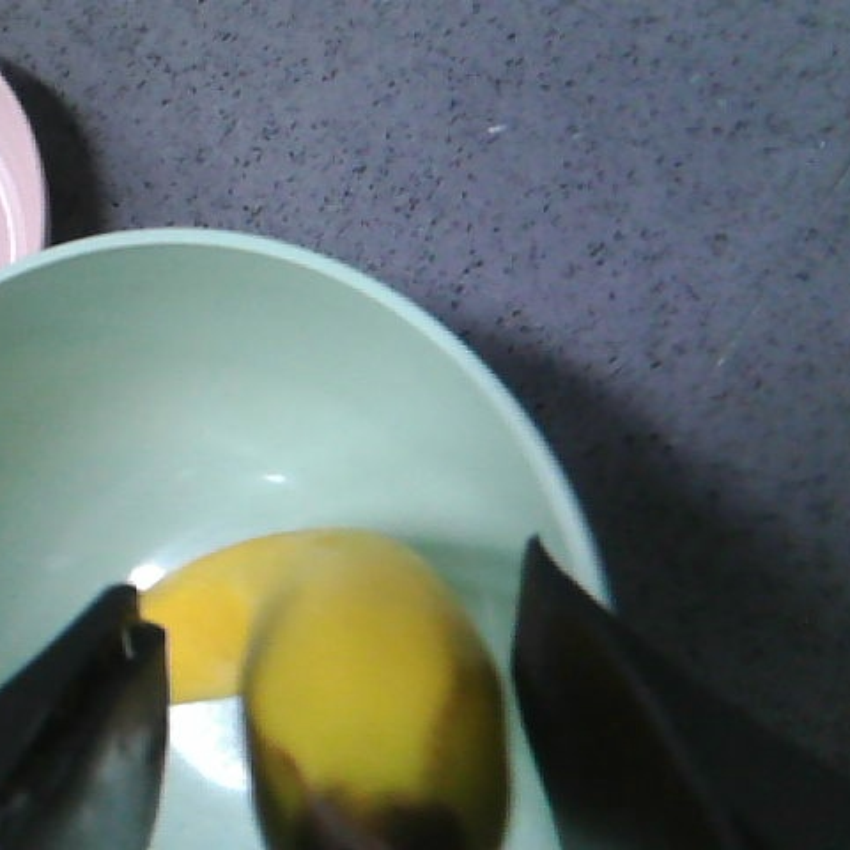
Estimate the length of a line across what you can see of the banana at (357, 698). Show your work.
Physical size ≈ 3.5 cm
Endpoints: (246, 736), (489, 655)
Size in the image = sqrt((489 - 246)^2 + (736 - 655)^2) = 256 px
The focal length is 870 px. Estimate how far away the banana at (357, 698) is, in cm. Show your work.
Depth = focal length * physical size / size in the image = 870 * 3.5 / 256 = 11.9 cm
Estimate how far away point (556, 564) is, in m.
0.15
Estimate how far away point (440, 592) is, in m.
0.13
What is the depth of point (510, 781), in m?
0.11
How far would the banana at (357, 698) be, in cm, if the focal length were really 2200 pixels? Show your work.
Depth = focal length * physical size / size in the image = 2200 * 3.5 / 256 = 30.1 cm
